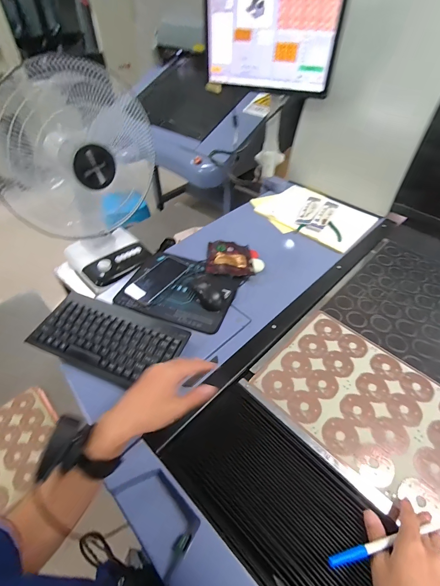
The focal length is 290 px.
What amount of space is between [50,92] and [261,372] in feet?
2.849

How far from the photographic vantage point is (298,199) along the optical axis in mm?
973

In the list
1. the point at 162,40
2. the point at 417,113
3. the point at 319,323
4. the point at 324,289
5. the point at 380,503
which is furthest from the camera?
the point at 162,40

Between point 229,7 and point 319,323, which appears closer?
point 319,323

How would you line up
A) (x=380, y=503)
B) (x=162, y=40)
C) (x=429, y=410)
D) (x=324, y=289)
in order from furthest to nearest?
(x=162, y=40), (x=324, y=289), (x=429, y=410), (x=380, y=503)

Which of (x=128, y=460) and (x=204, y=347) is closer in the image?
(x=128, y=460)

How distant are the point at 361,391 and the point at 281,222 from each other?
52.8 centimetres

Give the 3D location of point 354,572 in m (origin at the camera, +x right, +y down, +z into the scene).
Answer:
(0.163, 0.341, 0.359)

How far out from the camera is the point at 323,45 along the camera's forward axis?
74.1 centimetres

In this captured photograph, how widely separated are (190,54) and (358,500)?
257.0 cm

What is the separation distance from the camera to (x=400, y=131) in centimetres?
84.4

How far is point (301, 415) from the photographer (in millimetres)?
501

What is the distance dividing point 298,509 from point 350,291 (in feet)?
1.534

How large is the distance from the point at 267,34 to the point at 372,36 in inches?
11.86

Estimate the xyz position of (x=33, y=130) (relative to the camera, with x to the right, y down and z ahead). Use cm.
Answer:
(-49.1, -42.9, 77.6)

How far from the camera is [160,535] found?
0.416 meters

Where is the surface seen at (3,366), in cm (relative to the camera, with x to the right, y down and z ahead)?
(-64.3, 21.9, 87.5)

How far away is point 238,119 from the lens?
1.668 meters

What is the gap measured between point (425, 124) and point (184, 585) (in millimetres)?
1078

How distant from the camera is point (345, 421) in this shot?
0.497 m

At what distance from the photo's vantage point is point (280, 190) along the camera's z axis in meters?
1.034

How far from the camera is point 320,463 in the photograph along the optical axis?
44.9cm

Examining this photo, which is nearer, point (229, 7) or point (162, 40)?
point (229, 7)
